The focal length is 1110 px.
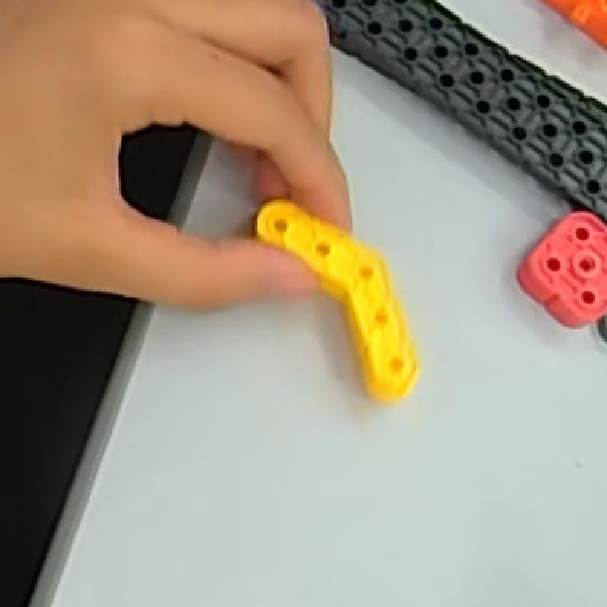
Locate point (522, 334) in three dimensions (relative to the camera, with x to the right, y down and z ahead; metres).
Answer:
(0.061, 0.008, 0.307)

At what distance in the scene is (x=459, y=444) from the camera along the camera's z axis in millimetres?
298

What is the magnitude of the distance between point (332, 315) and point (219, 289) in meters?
0.035

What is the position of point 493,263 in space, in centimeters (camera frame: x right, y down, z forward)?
(5.3, -1.1, 31.1)

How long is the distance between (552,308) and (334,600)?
0.097 meters

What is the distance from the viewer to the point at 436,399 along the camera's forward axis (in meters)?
0.301

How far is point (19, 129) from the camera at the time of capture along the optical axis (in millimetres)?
242

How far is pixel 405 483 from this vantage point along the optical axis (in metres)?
0.296

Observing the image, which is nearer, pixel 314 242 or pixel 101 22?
pixel 101 22

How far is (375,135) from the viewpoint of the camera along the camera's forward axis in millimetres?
319

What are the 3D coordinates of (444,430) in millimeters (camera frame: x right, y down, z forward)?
(38, 34, 299)

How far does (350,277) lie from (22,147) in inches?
3.61

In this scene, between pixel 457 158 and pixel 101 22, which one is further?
pixel 457 158

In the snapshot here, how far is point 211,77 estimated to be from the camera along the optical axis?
25.2cm

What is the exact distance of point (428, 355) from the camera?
0.303 meters

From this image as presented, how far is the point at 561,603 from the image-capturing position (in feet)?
0.950

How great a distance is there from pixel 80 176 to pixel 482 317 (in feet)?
0.393

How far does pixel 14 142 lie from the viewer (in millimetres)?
243

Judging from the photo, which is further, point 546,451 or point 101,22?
point 546,451

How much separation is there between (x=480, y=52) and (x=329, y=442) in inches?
4.68
